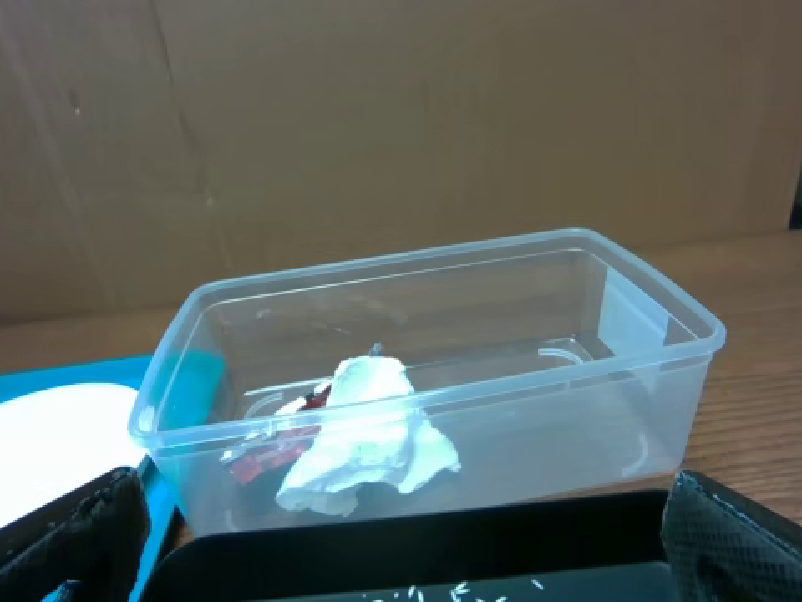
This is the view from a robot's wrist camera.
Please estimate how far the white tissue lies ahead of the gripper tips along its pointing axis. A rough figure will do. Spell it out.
One hundred fifty-five millimetres

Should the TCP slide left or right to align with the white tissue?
Left

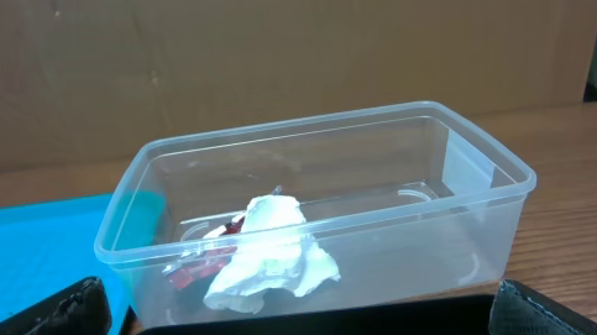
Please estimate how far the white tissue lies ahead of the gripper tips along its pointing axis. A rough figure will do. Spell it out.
One hundred fifty-five millimetres

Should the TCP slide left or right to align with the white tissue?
Left

